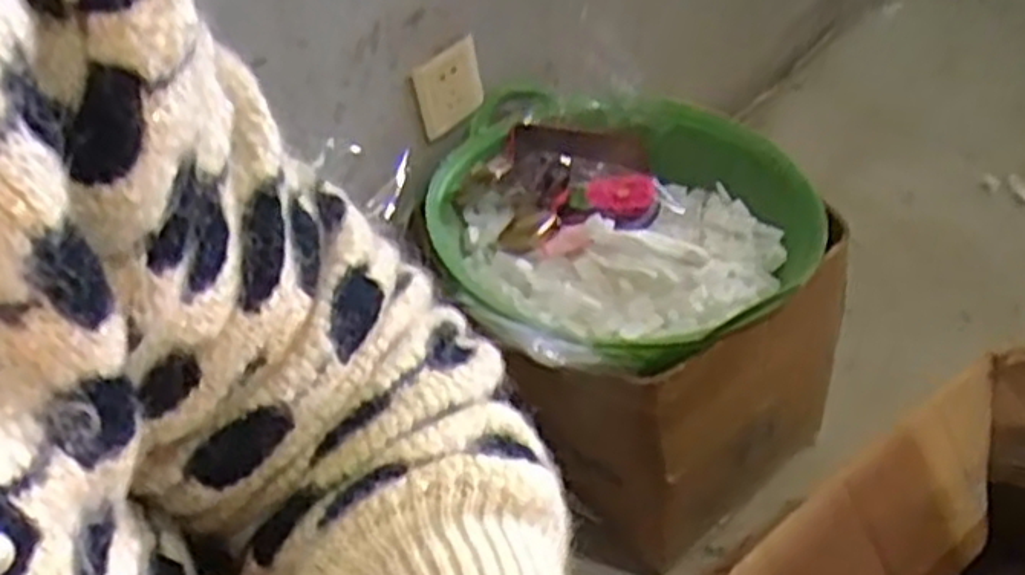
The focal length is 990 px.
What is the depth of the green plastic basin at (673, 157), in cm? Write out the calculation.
Endpoints: (426, 230), (827, 230)
Real span ≈ 41.0 cm
Span in pixels = 827 − 426 = 401 px
Distance from the camera = focal length × real span ÷ span in pixels = 990 × 41.0 ÷ 401 = 101.2 cm
